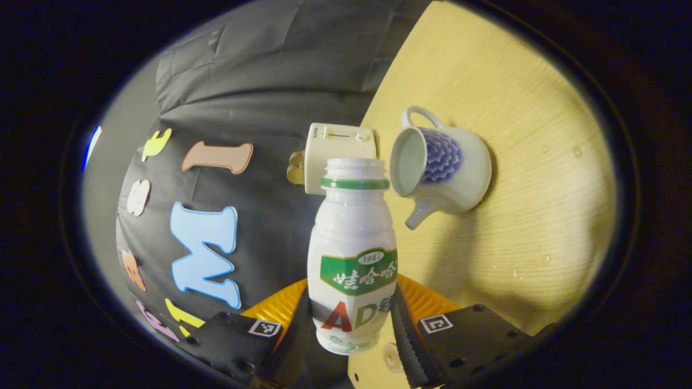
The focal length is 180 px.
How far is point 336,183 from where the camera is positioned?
0.297 feet

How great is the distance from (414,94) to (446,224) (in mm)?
243

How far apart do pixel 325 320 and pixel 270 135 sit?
749mm

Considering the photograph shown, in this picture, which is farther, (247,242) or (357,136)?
(247,242)

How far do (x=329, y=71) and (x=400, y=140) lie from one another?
665 mm

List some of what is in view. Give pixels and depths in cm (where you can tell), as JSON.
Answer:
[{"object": "lidless teapot", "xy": [443, 163], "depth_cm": 10.7}, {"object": "uncapped water bottle", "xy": [353, 258]}]

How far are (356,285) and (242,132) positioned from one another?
2.666ft

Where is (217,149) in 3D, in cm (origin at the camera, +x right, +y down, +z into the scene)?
(-54.5, -22.3, 59.7)

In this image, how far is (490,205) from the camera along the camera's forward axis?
0.109 m

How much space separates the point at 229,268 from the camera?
1.470ft

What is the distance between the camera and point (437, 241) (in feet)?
0.583

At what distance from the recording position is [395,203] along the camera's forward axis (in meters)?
0.316

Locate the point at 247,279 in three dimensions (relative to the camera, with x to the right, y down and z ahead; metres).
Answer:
(-0.319, 0.305, 0.454)

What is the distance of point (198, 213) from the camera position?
18.68 inches

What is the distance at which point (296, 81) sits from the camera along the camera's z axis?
1.970 ft

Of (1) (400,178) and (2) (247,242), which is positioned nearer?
(1) (400,178)

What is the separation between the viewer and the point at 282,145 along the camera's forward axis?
0.660 metres

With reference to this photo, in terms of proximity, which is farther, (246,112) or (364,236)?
(246,112)
